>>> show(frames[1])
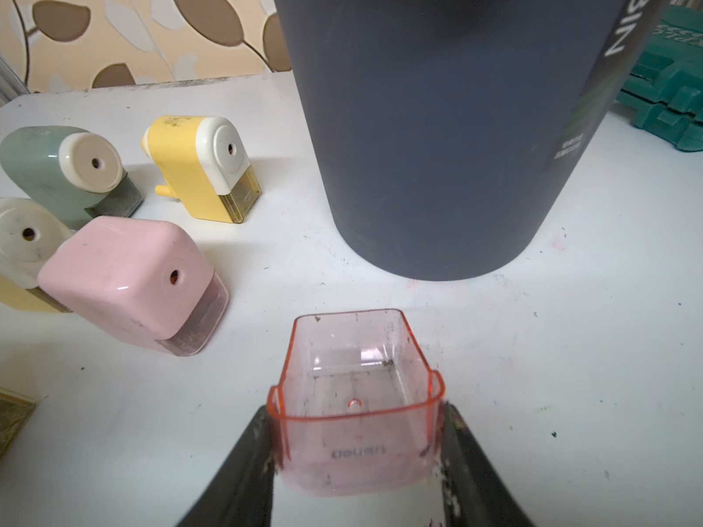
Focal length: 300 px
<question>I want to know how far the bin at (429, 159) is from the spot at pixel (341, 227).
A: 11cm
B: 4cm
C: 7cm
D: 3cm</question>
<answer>A</answer>
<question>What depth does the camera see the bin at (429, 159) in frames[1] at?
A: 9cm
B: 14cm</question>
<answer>B</answer>
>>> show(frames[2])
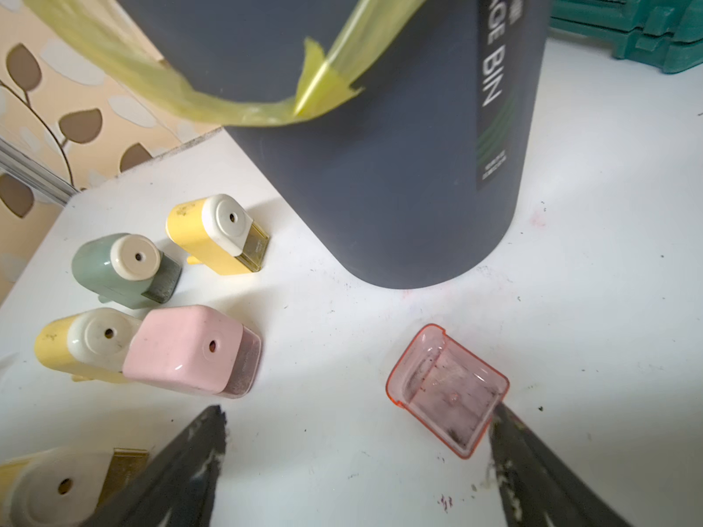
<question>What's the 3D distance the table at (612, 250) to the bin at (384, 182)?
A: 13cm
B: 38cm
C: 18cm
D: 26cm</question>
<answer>C</answer>
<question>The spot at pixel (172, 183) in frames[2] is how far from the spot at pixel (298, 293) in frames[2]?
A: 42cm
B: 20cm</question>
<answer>A</answer>
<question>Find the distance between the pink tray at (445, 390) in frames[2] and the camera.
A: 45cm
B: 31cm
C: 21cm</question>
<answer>C</answer>
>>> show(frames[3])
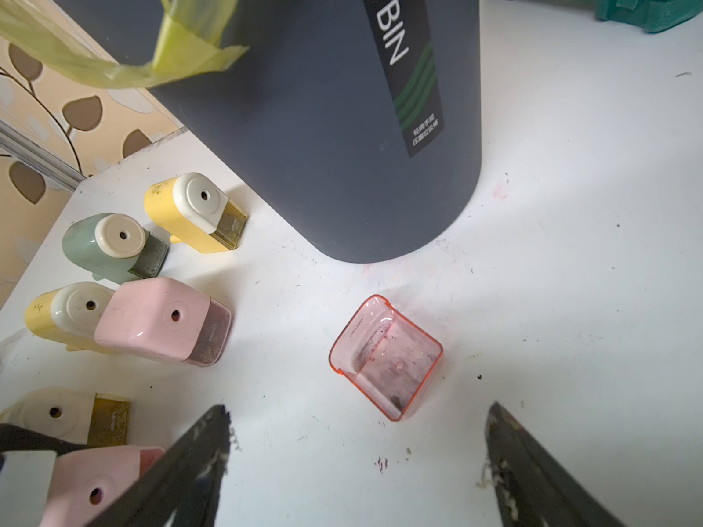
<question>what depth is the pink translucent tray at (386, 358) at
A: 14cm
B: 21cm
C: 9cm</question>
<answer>B</answer>
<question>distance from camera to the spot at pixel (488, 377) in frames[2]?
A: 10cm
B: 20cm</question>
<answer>B</answer>
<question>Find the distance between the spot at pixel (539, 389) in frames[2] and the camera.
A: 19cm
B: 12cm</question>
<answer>A</answer>
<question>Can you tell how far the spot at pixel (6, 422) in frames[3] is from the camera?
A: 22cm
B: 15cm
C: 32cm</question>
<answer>A</answer>
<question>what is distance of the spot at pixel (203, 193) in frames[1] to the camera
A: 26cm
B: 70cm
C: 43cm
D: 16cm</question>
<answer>A</answer>
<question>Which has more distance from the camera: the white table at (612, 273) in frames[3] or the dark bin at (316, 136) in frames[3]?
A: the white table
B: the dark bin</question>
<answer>A</answer>
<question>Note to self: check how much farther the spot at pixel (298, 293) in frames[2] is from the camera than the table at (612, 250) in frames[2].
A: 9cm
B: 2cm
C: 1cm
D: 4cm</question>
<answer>A</answer>
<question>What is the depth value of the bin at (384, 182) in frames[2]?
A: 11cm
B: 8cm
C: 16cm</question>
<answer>C</answer>
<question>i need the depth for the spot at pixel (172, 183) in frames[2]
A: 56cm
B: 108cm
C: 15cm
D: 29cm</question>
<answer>A</answer>
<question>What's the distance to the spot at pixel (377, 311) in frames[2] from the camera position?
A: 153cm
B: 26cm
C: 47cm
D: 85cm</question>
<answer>B</answer>
